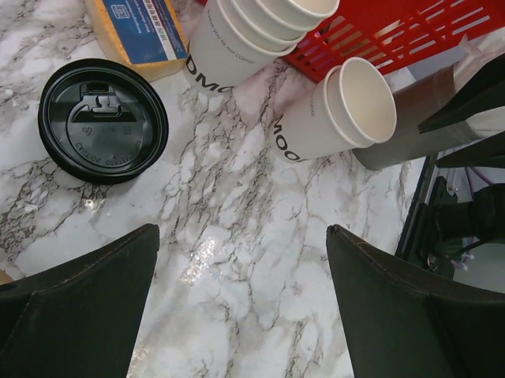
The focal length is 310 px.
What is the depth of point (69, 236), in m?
0.25
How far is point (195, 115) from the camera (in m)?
0.34
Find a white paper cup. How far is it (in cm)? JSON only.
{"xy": [319, 126], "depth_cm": 30.8}
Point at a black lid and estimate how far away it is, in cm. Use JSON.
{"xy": [104, 120], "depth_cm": 24.5}
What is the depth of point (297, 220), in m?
0.39
